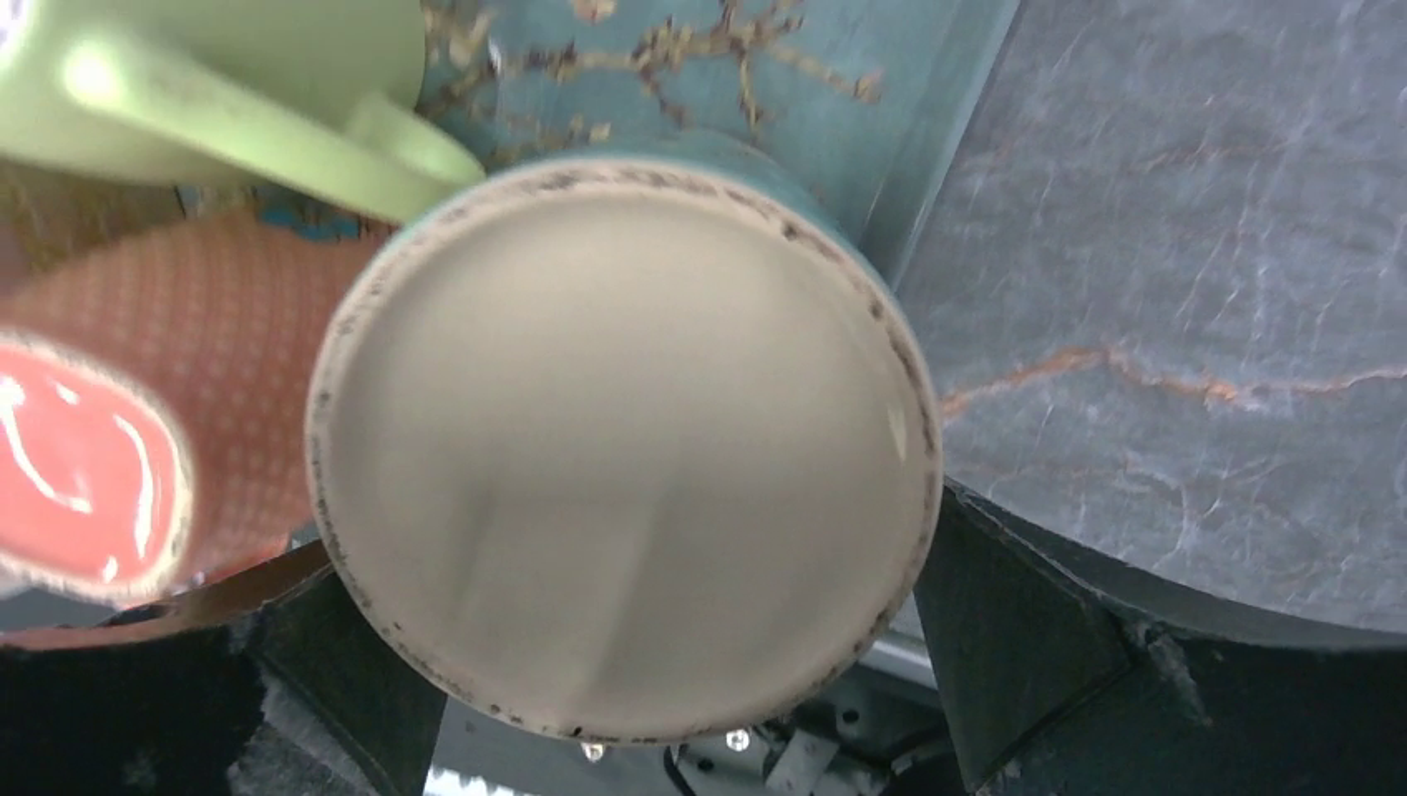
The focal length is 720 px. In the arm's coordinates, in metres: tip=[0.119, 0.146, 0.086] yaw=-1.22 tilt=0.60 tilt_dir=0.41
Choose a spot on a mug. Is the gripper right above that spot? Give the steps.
Mug: pixel (628, 460)
Spot straight below the gripper: (692, 480)
Gap right in the image ≈ -0.005 m
Gap up in the image ≈ 0.028 m
Image right, in the arm's axes = (cos(yaw), sin(yaw)) = (cos(-1.22), sin(-1.22)) = (0.344, -0.939)
Image up, in the arm's axes = (-sin(yaw), cos(yaw)) = (0.939, 0.344)
Move = gap right × image right + gap up × image up = -0.005 × (0.344, -0.939) + 0.028 × (0.939, 0.344) = (0.025, 0.014) m
Goal = tip + move = (0.119, 0.146) + (0.025, 0.014) = (0.144, 0.160) m
Length of the move = √(0.025² + 0.014²) = 0.029 m
Lined up (within 0.02 m)? 0.029 ≥ 0.02, so no
